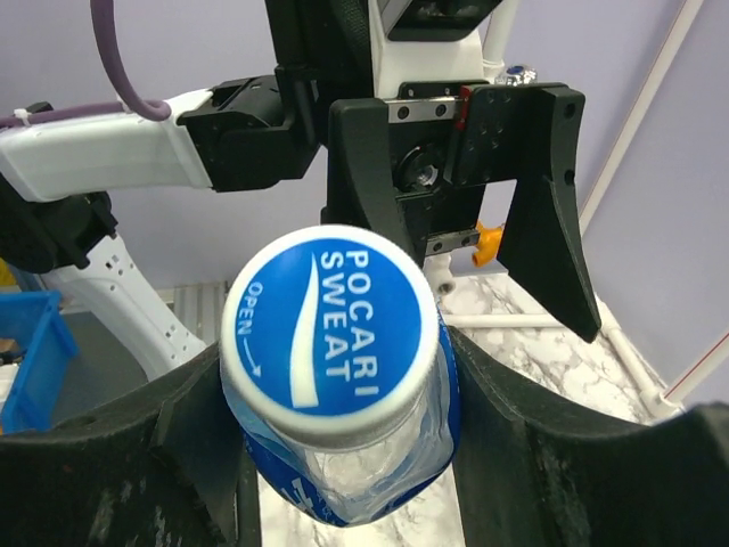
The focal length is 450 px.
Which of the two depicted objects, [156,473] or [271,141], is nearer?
[156,473]

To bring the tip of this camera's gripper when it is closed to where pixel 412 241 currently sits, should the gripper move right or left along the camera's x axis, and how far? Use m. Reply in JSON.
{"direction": "right", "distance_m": 0.029}

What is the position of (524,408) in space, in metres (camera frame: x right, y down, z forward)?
(0.027, 0.023, 0.078)

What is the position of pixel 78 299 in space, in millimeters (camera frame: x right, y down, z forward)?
(-294, 23, 448)

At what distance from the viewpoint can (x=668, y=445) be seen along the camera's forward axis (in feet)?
0.13

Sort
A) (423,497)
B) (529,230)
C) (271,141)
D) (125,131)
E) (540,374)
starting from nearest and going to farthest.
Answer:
(529,230) → (271,141) → (125,131) → (423,497) → (540,374)

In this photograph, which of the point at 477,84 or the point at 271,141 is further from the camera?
the point at 271,141

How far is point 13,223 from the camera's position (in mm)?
364

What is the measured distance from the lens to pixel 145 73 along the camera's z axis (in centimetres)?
58.0

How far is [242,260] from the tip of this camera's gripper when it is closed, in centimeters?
72.2

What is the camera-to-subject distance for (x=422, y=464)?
4.36 inches

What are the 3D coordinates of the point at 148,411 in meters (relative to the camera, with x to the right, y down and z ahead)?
(-0.040, 0.025, 0.080)

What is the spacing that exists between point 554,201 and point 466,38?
87 mm

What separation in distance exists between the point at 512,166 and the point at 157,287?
758 millimetres

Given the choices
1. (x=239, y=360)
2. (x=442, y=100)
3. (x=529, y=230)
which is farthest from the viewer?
(x=529, y=230)

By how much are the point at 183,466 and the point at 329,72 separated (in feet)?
0.70

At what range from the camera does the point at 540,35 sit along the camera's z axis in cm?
66.6

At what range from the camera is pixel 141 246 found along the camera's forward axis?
0.76 meters

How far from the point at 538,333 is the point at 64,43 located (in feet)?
2.83

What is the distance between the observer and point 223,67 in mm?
598

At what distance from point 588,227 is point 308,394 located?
3.243 ft

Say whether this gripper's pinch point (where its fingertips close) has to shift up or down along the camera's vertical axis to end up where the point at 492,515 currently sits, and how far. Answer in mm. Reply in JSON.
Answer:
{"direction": "down", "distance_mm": 28}

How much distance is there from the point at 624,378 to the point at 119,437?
894 mm

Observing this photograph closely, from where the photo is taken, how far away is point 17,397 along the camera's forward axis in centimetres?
54.0

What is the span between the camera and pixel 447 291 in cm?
71.1

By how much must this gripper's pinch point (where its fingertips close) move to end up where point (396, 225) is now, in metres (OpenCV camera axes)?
(0.018, -0.041, 0.037)

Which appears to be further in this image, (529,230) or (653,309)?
(653,309)
